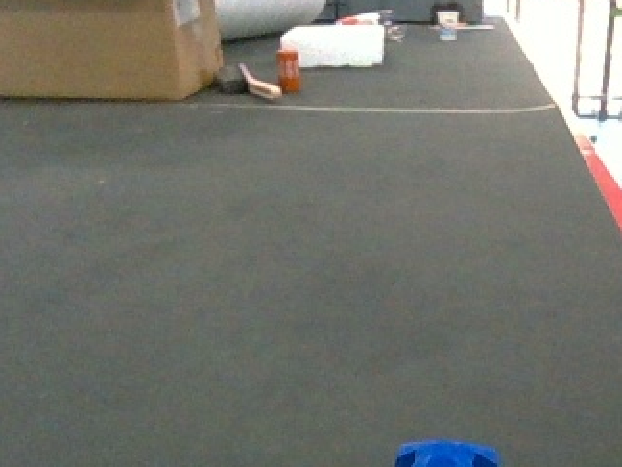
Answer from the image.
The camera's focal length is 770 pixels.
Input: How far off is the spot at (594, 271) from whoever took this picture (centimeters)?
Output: Somewhere near 71.7 cm.
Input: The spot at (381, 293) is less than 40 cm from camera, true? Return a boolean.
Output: false
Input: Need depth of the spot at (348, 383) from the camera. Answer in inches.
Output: It's 21.4 in away.
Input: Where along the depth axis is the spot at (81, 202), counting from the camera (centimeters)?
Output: 98.2 cm.
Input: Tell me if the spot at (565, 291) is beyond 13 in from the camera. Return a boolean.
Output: true
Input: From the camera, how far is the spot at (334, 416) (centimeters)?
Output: I'd say 50.3 cm.
